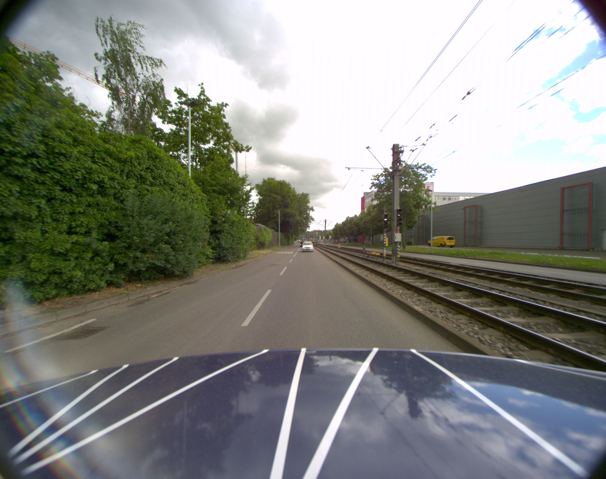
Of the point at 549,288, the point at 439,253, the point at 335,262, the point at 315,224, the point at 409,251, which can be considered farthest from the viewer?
the point at 315,224

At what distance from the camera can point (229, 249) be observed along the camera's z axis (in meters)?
13.2

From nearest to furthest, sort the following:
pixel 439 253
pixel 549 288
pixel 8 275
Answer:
1. pixel 8 275
2. pixel 549 288
3. pixel 439 253

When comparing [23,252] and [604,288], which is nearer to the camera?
[23,252]

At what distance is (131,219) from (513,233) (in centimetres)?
4504

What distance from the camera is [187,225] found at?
27.8ft

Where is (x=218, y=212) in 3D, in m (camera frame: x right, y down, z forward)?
(-4.96, -1.70, 12.38)

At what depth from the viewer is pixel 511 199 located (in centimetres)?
3249

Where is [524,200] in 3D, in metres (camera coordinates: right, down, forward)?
(31.82, -6.00, 30.77)

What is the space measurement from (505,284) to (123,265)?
1178 centimetres

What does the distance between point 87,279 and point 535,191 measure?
45.1 meters

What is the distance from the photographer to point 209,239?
12.8 meters

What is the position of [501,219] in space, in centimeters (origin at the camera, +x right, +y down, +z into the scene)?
(3167, -360, 3424)

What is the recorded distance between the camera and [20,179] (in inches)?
163

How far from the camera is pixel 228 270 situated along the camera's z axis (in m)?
12.3

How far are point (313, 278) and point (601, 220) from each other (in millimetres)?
34688

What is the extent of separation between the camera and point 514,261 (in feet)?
53.8

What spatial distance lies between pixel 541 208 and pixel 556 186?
304 centimetres

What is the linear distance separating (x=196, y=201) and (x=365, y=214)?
74735mm

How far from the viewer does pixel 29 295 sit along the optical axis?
4453 millimetres

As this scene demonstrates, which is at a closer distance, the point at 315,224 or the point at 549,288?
the point at 549,288

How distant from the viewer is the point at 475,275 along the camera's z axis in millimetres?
9989
